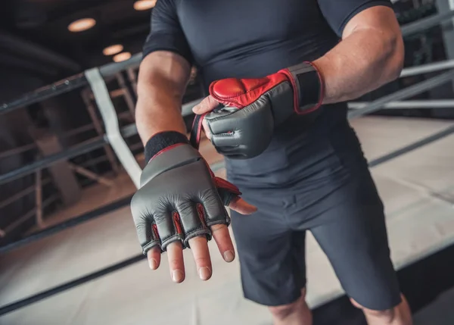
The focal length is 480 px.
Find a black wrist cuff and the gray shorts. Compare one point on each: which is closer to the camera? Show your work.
Black wrist cuff: pixel (308, 86), depth ≈ 86.2 cm
Gray shorts: pixel (329, 222), depth ≈ 104.9 cm
Comparison: 86.2 < 104.9
Closer: black wrist cuff
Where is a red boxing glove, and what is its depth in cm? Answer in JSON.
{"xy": [259, 107], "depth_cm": 83.4}
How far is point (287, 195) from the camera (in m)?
1.064
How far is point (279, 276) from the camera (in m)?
1.133
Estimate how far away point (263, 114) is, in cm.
83.9
